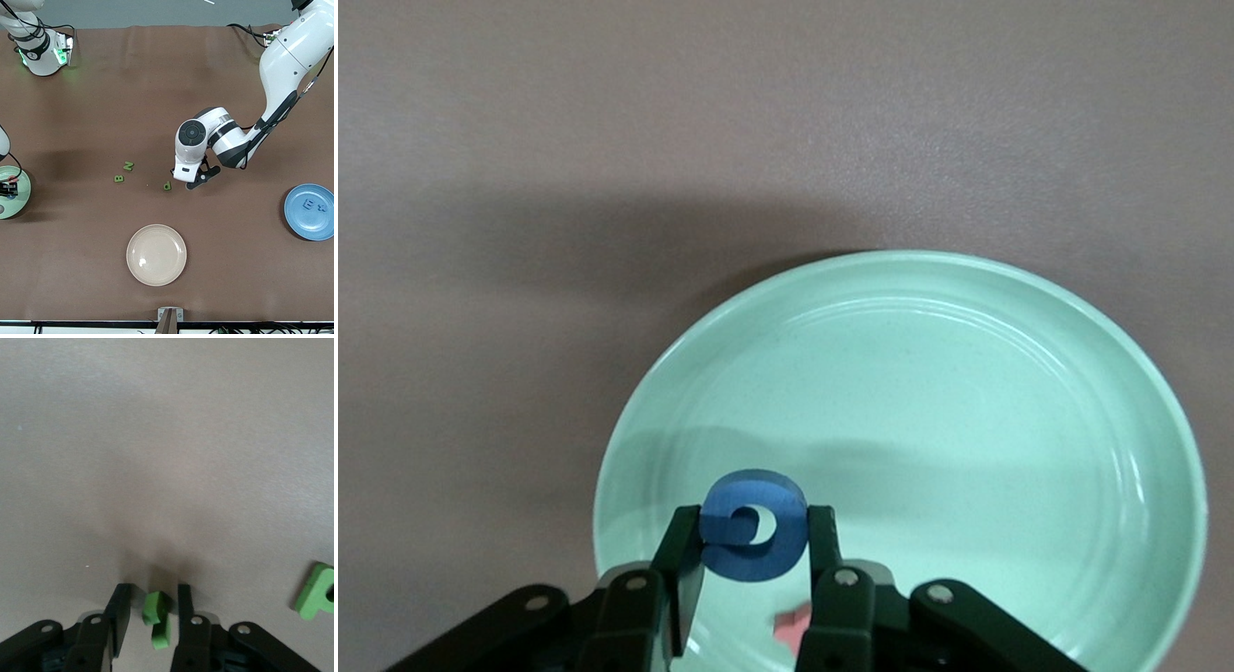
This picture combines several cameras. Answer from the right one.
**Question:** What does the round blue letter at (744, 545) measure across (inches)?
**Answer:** Around 1.2 inches

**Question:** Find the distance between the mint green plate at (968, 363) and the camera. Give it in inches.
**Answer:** Around 7.2 inches

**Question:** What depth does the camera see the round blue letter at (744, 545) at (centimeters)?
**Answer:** Around 15.3 centimeters

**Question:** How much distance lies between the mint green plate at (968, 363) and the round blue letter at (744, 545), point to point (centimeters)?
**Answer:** Around 9.4 centimeters

